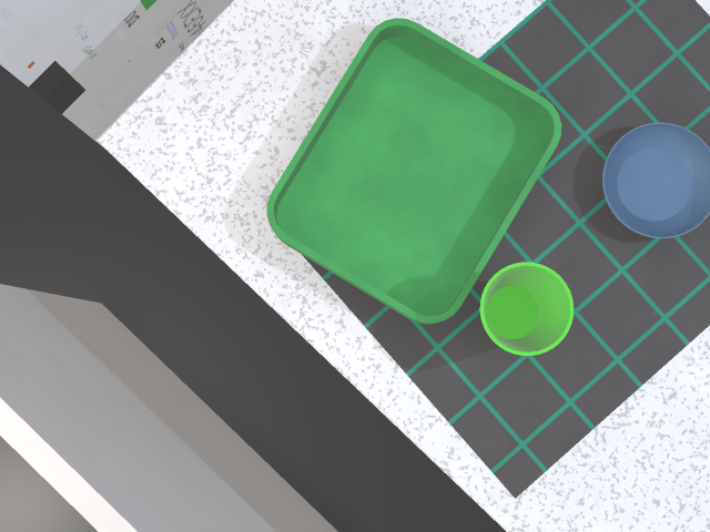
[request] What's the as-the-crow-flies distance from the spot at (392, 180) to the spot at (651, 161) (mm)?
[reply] 242
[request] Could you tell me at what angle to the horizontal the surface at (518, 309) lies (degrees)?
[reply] 0
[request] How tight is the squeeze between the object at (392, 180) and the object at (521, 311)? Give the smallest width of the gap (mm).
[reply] 13
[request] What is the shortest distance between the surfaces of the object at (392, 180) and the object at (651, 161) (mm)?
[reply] 47
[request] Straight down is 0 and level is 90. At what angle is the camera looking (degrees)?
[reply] 4
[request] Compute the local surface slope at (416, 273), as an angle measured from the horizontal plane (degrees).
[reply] 0
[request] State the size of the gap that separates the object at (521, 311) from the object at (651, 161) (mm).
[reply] 94
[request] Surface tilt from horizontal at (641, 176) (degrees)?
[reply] 0
